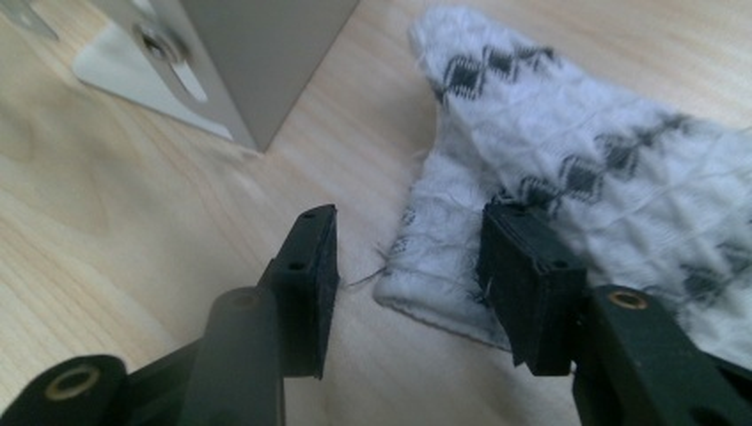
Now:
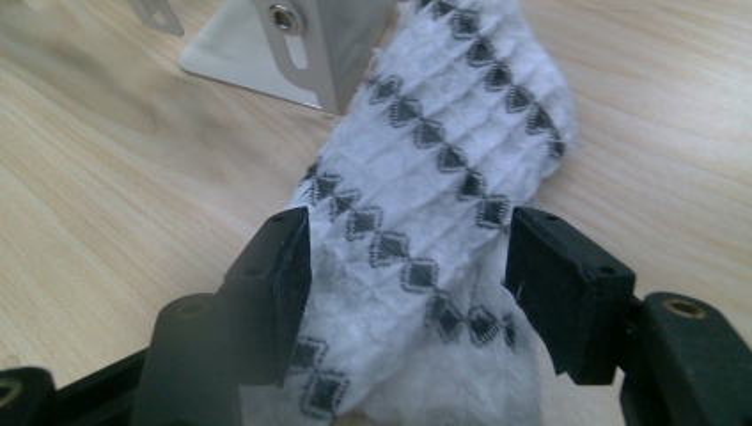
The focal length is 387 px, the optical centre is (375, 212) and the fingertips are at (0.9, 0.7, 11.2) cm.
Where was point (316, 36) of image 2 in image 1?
[206, 67]
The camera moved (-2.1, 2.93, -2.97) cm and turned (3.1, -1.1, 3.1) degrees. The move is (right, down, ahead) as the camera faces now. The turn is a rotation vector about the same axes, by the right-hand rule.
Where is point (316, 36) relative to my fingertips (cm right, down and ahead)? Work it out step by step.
In image 1: (206, 67)
Lens distortion: small
With the camera's turn undone = (206, 67) rotated by (-3.1, 1.1, -3.1) degrees = (211, 100)
Parallax in x = 211 - 316 = -105 px
Pixels from centre = 211 - 375 = -164 px
Depth = (focal length · move right - pixels from centre · move ahead) / parallax = (387 · (-2.1) - (-164) · (-2.97)) / (-105) = (-812.7 - 487.08) / (-105) = -1299.78 / (-105) = 12.4 cm
Right of the camera = (x - centre x) · depth / focal length = (316 - 375) · 12.4 / 387 = -1.9 cm
Down from the camera = (y - centre y) · depth / focal length = (36 - 212) · 12.4 / 387 = -5.6 cm
Offset = (right, down, depth) - fingertips = (-1.9, -5.6, 12.4) - (0.9, 0.7, 11.2) = (-2.8, -6.3, 1.2) cm
If I closed now, would that point be between the fingertips? no
